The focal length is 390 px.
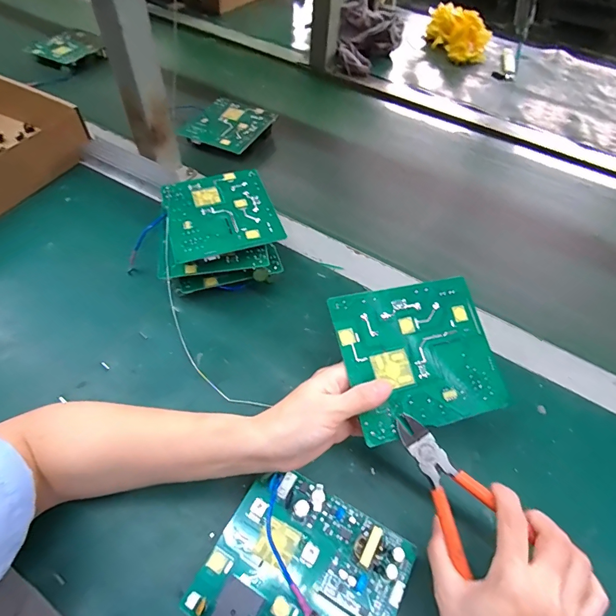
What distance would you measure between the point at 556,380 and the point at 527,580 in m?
0.240

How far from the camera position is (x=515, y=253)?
1.966ft

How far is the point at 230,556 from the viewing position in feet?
0.931

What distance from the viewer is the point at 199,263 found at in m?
0.411

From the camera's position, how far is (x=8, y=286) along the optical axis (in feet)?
1.440

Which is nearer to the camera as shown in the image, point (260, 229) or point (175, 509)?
point (175, 509)

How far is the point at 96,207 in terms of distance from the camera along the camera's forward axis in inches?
20.41

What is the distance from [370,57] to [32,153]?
2.256ft

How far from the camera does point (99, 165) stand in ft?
1.765

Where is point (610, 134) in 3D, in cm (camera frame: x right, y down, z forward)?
(54.0, -31.1, 70.0)

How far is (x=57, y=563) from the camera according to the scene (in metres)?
0.295

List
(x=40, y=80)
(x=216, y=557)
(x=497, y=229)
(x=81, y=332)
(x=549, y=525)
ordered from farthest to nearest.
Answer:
(x=40, y=80) → (x=497, y=229) → (x=81, y=332) → (x=216, y=557) → (x=549, y=525)

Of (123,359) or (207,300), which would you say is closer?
(123,359)

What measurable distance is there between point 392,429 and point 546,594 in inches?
4.90

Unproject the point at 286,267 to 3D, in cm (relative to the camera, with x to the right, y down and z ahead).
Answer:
(-2.6, -4.9, 47.3)

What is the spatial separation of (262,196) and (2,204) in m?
0.339

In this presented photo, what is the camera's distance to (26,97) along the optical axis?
1.848ft

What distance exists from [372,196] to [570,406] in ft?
1.358

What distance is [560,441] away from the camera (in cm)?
37.2

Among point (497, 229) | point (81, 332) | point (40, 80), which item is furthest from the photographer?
point (40, 80)

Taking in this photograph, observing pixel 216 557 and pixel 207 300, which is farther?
pixel 207 300

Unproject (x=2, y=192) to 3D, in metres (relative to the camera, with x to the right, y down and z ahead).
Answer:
(-0.383, -0.145, 0.491)

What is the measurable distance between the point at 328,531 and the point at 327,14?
32.76 inches
